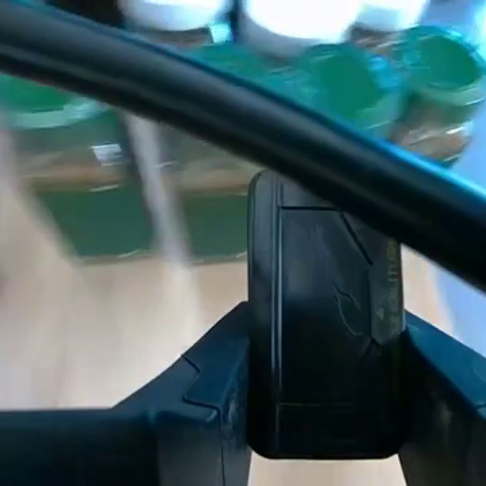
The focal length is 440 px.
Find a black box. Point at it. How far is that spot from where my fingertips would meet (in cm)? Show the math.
Where the fingertips would meet: pixel (317, 318), depth ≈ 10.9 cm
Black box: pixel (324, 324), depth ≈ 8.1 cm
Ahead = object depth - fingertip depth = 8.1 - 10.9 = -2.8 cm
Right of the fingertips ≈ -0.1 cm
Down from the fingertips ≈ -0.4 cm
Straight-line distance = sqrt(ahead^2 + right^2 + down^2) = sqrt((-2.8)^2 + (-0.1)^2 + (-0.4)^2) = 2.8 cm
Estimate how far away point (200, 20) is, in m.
0.17
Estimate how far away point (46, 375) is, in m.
0.34
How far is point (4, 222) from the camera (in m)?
0.39
